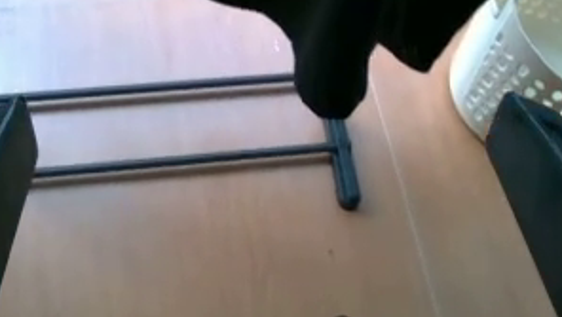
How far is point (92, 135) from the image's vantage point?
1226mm

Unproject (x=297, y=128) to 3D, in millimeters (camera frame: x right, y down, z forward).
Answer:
(29, -65, 1296)

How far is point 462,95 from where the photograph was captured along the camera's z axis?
1323 mm

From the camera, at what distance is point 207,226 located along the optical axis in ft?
3.916

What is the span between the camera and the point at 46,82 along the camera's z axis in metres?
1.254

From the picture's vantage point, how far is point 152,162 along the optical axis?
1.212 m

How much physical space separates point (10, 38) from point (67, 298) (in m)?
0.585

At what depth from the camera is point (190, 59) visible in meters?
1.324

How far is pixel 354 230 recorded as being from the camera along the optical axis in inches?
48.64

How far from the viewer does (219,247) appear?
1.181 m

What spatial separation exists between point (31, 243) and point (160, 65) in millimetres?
459

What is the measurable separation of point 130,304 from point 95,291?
68mm

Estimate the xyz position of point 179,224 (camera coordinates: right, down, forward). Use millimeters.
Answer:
(-200, 128, 1186)

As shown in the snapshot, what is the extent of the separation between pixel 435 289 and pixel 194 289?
1.512ft

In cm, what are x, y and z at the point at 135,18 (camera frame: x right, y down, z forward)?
(-32.7, -31.6, 134.4)

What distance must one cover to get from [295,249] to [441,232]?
0.977 ft

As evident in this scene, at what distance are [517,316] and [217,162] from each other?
2.119 ft

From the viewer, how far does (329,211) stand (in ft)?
4.078
